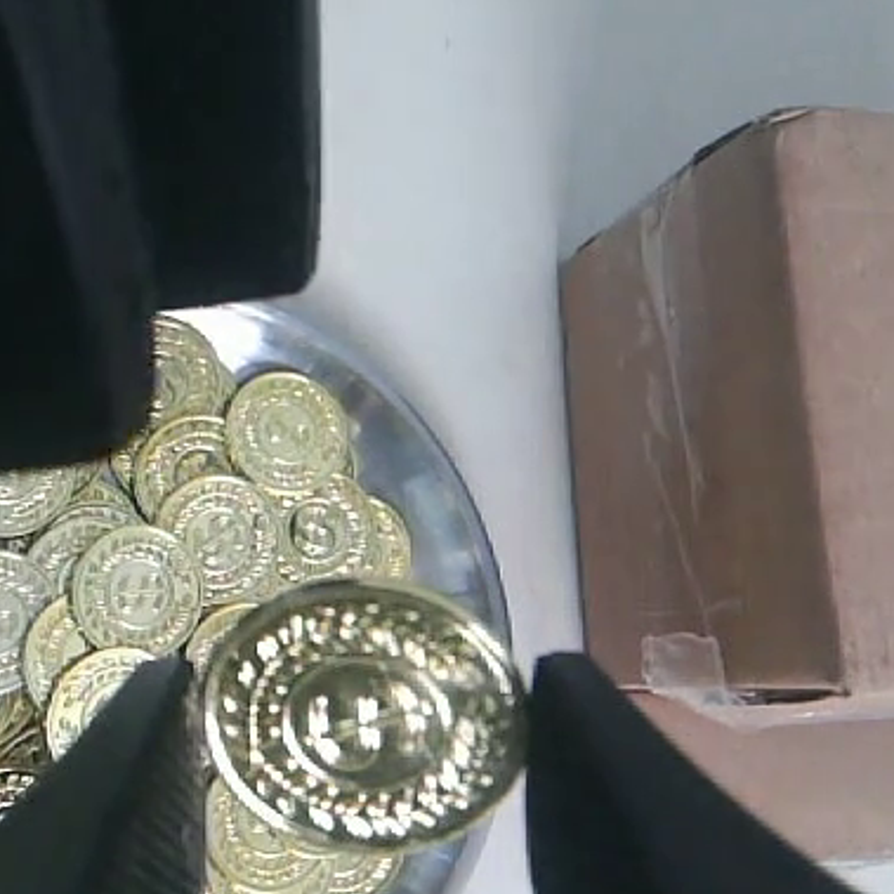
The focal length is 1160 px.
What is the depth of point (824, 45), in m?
0.419
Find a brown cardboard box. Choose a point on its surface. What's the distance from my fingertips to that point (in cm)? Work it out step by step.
Where the fingertips would meet: at (364, 746), depth ≈ 12.0 cm
Brown cardboard box: at (843, 472), depth ≈ 25.7 cm
Forward = object depth − fingertip depth = 25.7 − 12.0 = 13.7 cm
Right of the fingertips ≈ 10.7 cm
Down from the fingertips ≈ -2.2 cm
Total distance = √(forward² + right² + down²) = √(13.7² + 10.7² + (-2.2)²) = 17.5 cm
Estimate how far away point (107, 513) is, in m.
0.300
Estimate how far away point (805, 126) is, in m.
0.274
